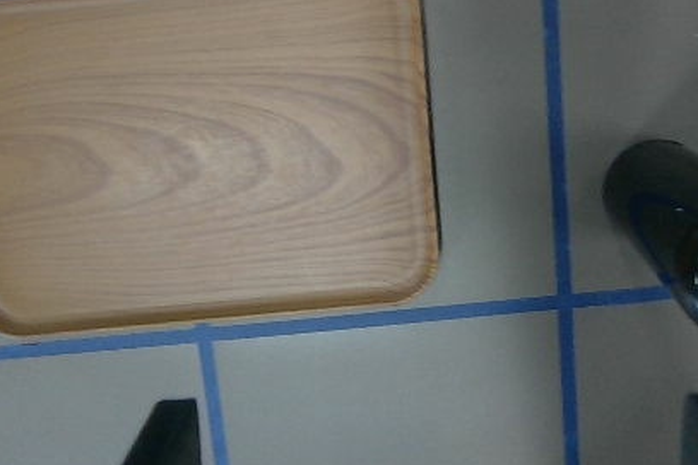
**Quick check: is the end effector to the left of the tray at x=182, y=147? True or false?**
False

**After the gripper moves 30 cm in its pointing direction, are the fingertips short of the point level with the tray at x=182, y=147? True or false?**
True

